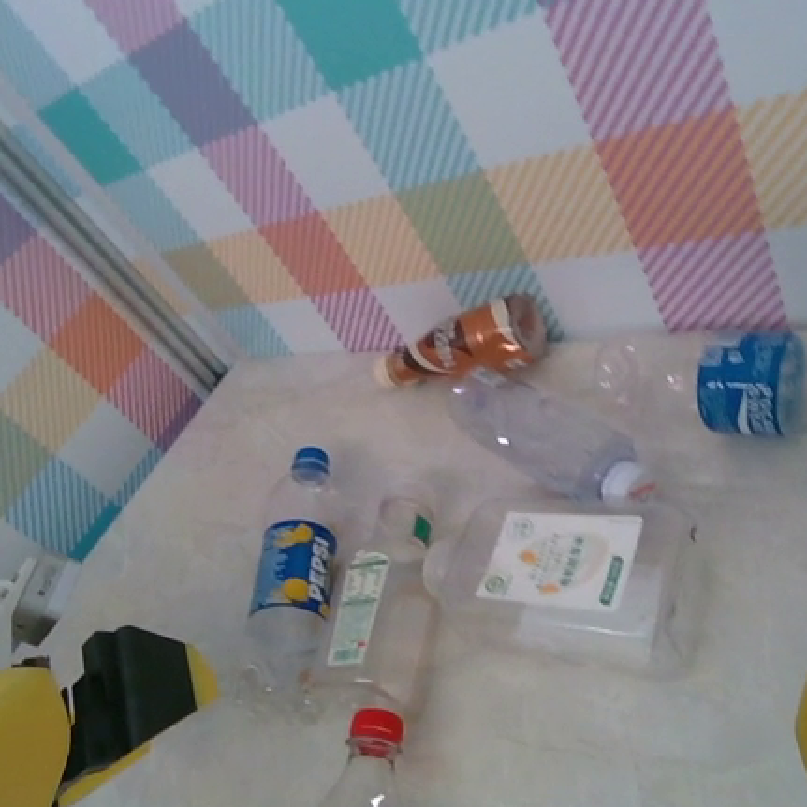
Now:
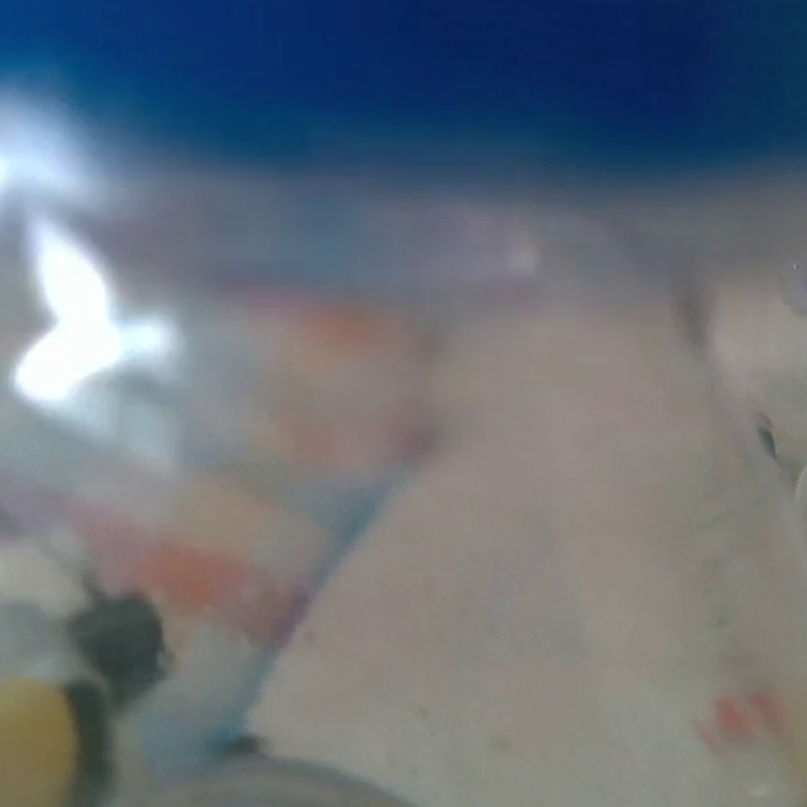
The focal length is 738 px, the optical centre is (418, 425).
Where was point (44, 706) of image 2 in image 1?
on the gripper
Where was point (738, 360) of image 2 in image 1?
[416, 462]
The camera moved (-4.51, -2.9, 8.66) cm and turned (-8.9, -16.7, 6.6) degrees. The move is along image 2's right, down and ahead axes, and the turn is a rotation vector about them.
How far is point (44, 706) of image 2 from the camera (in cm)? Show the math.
In image 1: it moves with the camera, so can't triangulate
Depth by eye ≈ 8.7 cm
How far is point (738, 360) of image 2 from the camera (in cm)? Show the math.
In image 1: (416, 462)
Lens distortion: small
Without the rotation = (416, 462) rotated by (8.9, 16.7, -6.6) degrees = (635, 333)
Parallax in x = 635 − 738 = -103 px
Pixels from centre = 635 − 418 = 217 px
Depth = (focal length × move right − pixels from centre × move ahead) / parallax = (738 × (-4.51) − 217 × 8.66) / (-103) = (-3328.38 − 1879.22) / (-103) = -5207.6 / (-103) = 50.6 cm
